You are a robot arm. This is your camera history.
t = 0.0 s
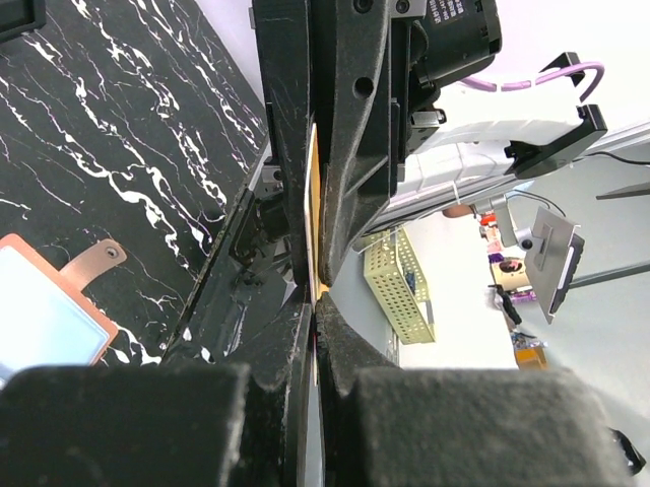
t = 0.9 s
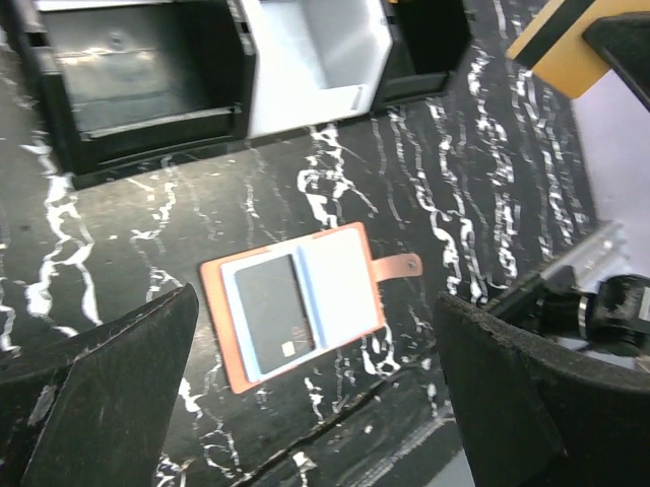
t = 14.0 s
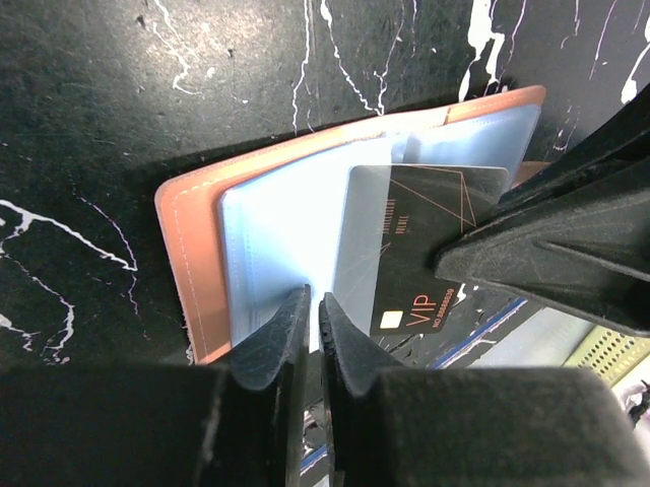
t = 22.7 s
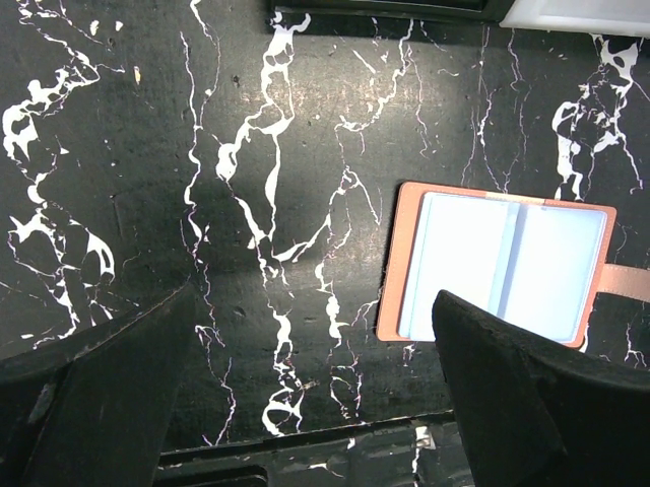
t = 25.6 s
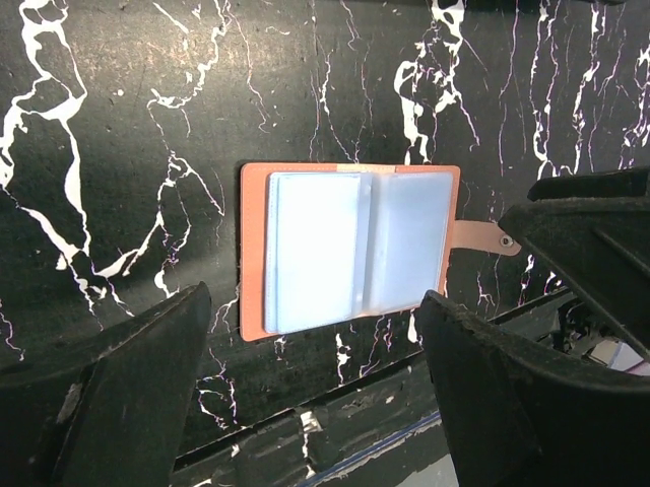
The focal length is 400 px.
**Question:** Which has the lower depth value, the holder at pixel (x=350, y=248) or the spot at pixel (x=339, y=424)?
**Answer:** The holder at pixel (x=350, y=248).

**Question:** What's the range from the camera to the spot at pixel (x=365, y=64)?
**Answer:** Around 231 mm.

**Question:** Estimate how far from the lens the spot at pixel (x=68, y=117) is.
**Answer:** Around 171 mm.

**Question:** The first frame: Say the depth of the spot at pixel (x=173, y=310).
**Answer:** Around 379 mm.

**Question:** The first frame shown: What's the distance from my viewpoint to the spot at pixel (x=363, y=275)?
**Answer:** Around 881 mm.

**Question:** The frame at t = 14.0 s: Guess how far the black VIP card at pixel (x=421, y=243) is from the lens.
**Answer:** Around 149 mm.

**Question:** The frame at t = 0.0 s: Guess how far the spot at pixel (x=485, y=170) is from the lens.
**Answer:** Around 481 mm.

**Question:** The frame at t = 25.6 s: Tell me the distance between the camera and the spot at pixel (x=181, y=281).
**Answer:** Around 213 mm.

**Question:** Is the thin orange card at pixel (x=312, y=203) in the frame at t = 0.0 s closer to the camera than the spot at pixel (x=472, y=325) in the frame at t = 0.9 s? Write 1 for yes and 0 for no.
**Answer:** 0

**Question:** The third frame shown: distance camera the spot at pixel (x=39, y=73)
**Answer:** Around 73 mm.

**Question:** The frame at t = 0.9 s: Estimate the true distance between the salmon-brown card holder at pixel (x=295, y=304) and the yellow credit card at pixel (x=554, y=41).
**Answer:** Around 249 mm.

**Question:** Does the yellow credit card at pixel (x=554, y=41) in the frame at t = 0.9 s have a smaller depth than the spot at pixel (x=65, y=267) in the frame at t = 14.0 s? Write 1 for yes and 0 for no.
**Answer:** 0

